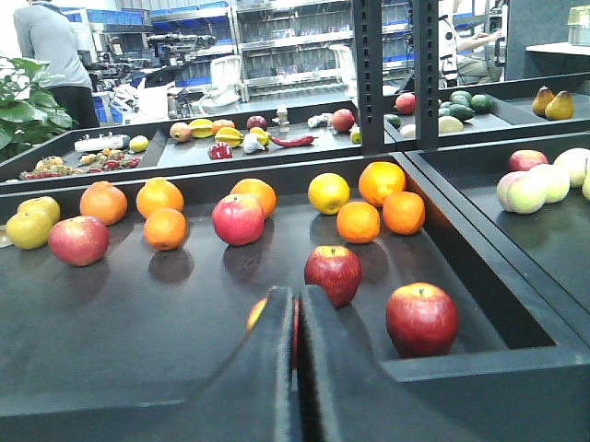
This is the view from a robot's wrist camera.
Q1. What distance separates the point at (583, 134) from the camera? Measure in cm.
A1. 102.5

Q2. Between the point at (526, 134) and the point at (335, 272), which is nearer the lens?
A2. point at (335, 272)

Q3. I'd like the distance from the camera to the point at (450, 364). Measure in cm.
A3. 40.1

